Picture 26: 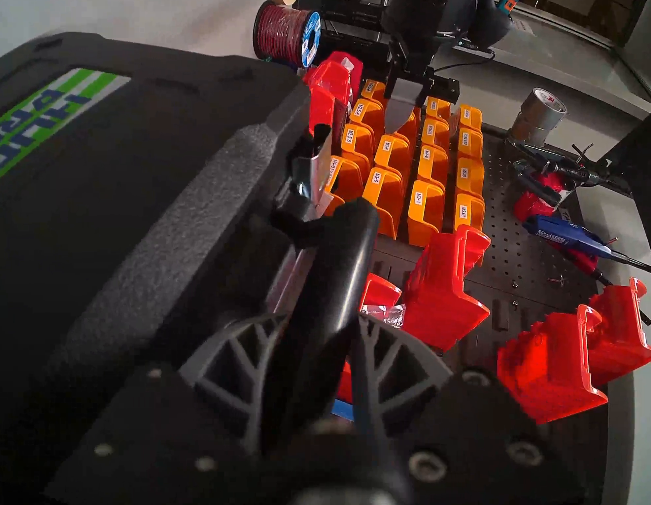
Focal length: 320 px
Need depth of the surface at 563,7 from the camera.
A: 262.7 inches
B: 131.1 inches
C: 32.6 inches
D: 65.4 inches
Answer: B
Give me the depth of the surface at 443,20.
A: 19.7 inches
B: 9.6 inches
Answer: B
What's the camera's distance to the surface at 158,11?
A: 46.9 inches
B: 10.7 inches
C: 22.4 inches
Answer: B
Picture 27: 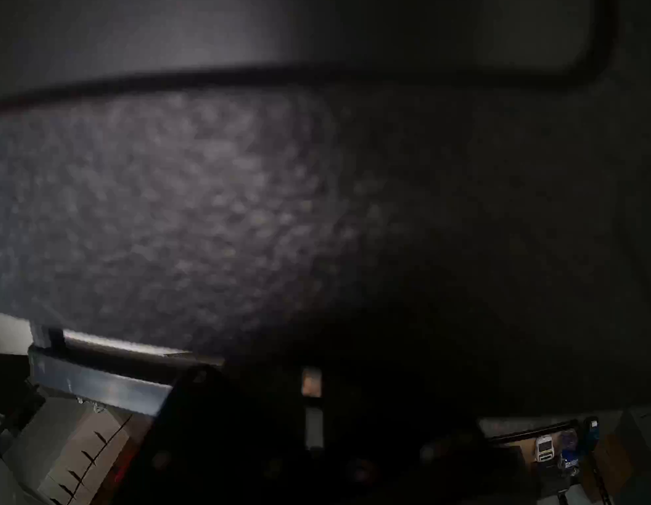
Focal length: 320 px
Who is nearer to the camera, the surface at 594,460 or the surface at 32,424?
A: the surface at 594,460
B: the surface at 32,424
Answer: A
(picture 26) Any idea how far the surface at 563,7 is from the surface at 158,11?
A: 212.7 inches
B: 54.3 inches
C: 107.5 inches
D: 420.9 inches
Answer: A
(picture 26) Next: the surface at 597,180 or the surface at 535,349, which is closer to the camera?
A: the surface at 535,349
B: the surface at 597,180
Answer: A
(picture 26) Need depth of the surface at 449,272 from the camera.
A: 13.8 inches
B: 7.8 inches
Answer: A
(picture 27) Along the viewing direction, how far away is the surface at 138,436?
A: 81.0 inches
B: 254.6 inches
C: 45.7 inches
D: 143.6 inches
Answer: A
